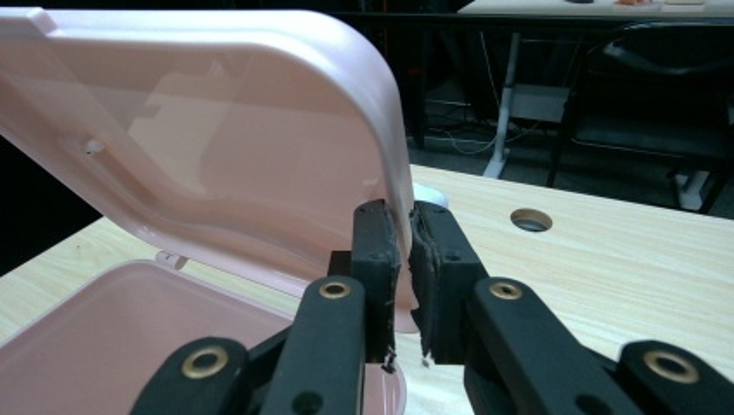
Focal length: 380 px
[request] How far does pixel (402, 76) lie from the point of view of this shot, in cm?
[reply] 191.1 centimetres
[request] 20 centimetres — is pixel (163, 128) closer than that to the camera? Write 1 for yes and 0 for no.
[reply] 1
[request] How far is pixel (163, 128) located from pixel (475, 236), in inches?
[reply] 14.6 inches
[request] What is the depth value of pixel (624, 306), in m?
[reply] 0.356 metres
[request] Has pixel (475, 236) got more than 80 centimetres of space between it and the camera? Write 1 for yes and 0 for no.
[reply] 0
